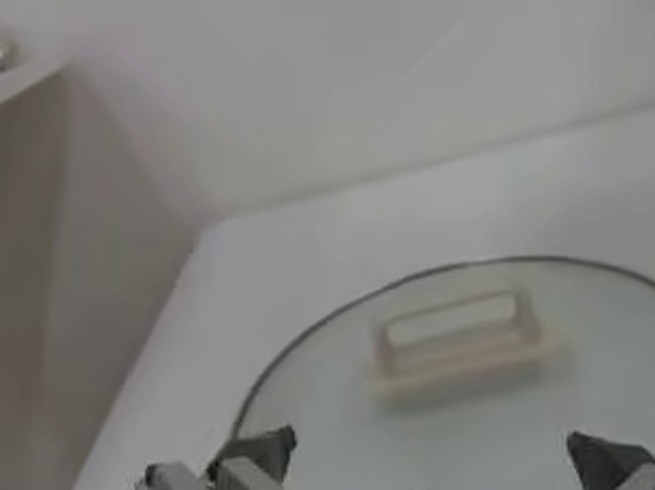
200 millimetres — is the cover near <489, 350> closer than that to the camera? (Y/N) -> N
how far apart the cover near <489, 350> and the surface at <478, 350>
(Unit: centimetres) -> The segment joining the cover near <489, 350> and the surface at <478, 350> has a length of 0.6 centimetres.
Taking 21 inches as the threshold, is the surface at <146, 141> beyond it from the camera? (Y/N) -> Y
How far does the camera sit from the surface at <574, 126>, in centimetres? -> The depth of the surface at <574, 126> is 68.0 centimetres.
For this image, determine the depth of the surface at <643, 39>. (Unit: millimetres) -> Measured from the camera, the surface at <643, 39> is 645 millimetres away.
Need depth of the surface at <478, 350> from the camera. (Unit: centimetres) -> From the viewpoint of this photo, the surface at <478, 350> is 36.8 centimetres away.
